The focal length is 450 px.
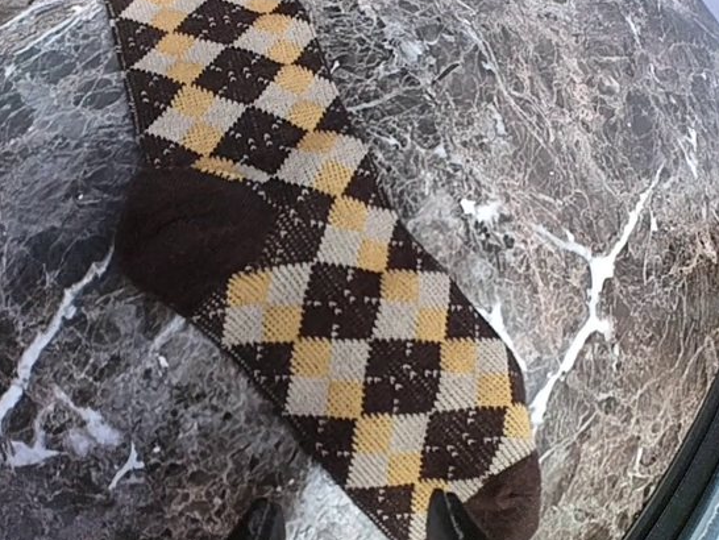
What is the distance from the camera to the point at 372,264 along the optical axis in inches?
5.90

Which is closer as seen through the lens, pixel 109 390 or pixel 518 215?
pixel 109 390

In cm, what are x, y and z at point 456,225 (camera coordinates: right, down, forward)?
(3.7, -1.7, 17.2)

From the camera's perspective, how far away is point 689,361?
202 mm

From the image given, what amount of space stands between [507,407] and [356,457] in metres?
0.053

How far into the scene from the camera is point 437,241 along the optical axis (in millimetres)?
168

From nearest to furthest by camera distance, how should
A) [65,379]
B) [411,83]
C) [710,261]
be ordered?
[65,379] < [411,83] < [710,261]

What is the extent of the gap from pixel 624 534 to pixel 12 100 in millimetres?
331

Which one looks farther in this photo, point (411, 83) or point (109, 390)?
point (411, 83)

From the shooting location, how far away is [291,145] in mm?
153

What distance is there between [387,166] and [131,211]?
9.3 centimetres

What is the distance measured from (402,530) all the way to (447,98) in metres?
0.171

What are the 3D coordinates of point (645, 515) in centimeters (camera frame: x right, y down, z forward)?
(14.7, 12.4, 17.5)

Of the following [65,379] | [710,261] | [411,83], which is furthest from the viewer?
[710,261]

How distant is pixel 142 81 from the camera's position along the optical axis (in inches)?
5.59

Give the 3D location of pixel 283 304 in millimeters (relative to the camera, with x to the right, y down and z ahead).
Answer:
(-24, 11, 139)

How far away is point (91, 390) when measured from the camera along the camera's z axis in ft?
0.403

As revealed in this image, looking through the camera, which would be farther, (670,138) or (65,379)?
(670,138)

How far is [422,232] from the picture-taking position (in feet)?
0.548

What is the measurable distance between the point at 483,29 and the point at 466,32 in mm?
12

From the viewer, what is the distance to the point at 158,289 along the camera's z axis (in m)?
0.128

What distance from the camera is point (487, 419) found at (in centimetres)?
14.0

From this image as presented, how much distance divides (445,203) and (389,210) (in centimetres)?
2.8
